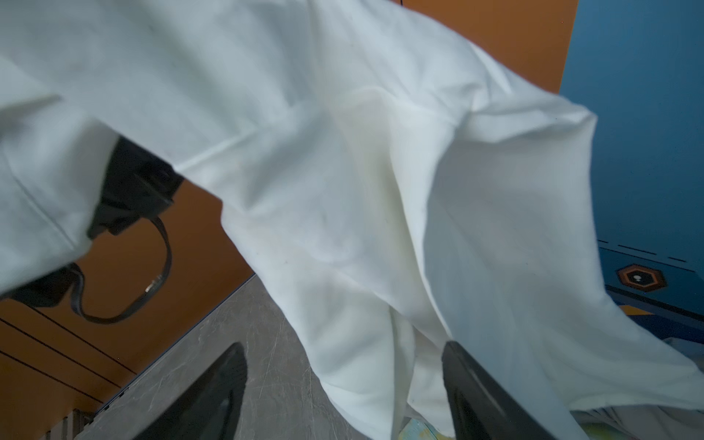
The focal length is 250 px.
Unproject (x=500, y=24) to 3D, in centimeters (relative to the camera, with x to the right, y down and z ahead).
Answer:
(19.3, -21.6, 30.2)

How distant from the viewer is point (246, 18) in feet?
0.28

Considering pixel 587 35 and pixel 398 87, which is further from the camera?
pixel 587 35

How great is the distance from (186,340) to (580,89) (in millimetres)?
849

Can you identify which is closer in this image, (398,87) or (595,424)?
(398,87)

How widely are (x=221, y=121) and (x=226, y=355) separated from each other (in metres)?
0.07

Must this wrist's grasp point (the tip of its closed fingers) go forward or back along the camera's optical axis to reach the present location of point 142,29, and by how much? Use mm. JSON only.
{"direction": "back", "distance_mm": 20}

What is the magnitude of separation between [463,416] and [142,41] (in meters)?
0.15

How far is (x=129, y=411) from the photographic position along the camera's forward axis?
1.669ft

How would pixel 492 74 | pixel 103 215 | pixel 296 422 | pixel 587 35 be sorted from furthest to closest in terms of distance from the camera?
pixel 296 422
pixel 587 35
pixel 103 215
pixel 492 74

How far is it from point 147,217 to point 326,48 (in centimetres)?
10.5

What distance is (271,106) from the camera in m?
0.08

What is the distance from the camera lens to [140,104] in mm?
72

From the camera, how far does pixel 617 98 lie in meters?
0.27

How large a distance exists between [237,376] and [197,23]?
112 millimetres

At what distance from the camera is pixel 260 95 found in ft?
0.27

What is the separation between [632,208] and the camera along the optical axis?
313mm

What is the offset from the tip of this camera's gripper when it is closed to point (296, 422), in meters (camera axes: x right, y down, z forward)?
(-0.080, 0.281, 0.321)

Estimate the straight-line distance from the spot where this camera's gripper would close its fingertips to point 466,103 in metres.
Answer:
0.10

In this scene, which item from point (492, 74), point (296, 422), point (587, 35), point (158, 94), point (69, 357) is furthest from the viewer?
point (69, 357)

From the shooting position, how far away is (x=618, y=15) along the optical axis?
0.790 feet

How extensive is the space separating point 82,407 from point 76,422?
0.03 meters

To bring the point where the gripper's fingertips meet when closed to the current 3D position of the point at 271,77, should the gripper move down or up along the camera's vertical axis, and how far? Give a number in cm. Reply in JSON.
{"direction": "up", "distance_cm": 9.4}

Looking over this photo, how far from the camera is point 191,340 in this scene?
60.4 centimetres

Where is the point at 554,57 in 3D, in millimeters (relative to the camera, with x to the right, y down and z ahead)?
(245, -169, 285)

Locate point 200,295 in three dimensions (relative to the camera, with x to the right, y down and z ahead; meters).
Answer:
(-0.400, 0.217, 0.687)

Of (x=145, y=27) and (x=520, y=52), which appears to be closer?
(x=145, y=27)
